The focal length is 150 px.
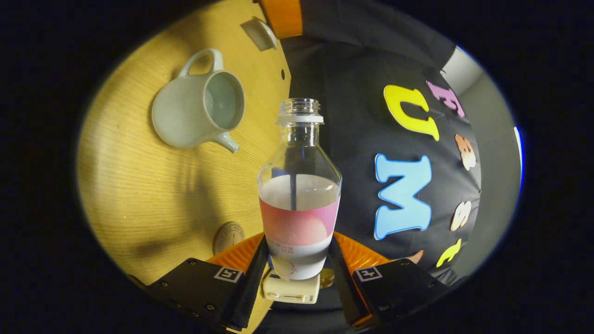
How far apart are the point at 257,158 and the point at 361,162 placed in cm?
34.2

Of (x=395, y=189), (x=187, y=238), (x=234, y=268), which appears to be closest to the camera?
(x=234, y=268)

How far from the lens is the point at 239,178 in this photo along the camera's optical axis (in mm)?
231

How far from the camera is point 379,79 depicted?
51.7 centimetres

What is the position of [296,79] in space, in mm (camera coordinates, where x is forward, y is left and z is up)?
(560, 11, 479)

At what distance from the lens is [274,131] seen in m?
0.43

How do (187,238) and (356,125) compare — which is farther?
(356,125)

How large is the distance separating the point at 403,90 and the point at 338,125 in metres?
0.47

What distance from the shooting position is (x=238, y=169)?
23.1 centimetres

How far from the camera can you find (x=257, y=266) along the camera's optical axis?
7.9 centimetres

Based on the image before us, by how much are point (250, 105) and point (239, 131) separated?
8.7 cm

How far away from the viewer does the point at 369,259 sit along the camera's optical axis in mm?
76

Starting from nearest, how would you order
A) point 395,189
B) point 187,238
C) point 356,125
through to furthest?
point 187,238
point 395,189
point 356,125

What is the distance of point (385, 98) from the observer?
49.4 cm

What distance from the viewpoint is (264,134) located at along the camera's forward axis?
346mm

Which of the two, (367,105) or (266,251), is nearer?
(266,251)

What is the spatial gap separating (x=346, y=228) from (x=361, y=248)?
0.39 meters

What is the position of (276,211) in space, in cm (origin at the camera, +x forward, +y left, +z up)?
(8.4, 1.3, -2.7)

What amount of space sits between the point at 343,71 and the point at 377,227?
0.76 metres

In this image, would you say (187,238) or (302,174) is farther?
(187,238)

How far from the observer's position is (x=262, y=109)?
1.089ft

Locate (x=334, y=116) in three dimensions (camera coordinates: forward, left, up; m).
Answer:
(0.520, -0.136, 0.236)
